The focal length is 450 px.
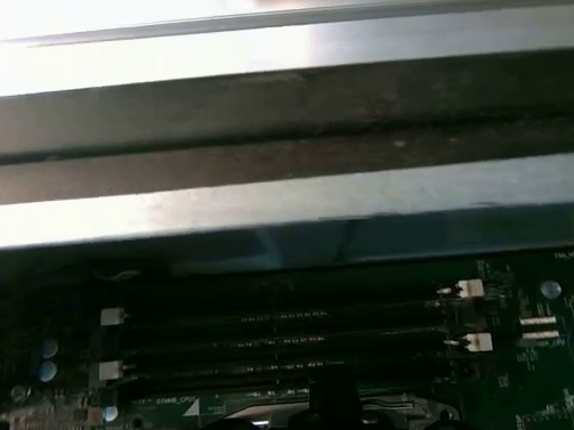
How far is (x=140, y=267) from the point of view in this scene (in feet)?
0.60

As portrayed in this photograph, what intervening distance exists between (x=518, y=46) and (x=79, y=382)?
0.27 meters

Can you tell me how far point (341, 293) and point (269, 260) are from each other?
0.112ft

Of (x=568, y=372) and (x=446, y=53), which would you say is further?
(x=446, y=53)

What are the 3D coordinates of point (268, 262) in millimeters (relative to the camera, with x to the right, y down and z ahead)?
(-8, 20, 190)

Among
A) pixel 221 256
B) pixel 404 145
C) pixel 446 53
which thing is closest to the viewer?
pixel 404 145

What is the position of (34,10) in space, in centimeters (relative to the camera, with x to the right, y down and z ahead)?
(-14.5, -11.8, 26.0)

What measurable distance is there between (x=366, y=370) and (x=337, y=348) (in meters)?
0.01

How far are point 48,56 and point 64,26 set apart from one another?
0.02 meters

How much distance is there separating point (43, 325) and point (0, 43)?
0.17 m

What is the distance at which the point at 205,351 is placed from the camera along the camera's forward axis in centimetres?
19.1

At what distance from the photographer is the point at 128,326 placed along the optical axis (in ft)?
0.61

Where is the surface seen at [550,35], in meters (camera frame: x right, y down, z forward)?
(0.144, -0.098, 0.238)

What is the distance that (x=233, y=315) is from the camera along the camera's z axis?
194mm

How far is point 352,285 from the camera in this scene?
0.19 metres

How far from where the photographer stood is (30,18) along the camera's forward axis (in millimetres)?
259

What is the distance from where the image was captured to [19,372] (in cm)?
19.5

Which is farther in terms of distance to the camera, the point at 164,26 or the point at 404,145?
the point at 164,26

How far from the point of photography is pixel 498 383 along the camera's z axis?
183 mm

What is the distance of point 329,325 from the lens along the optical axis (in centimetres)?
19.0

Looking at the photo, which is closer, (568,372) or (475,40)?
(568,372)

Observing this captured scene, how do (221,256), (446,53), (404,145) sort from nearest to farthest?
(404,145) → (221,256) → (446,53)
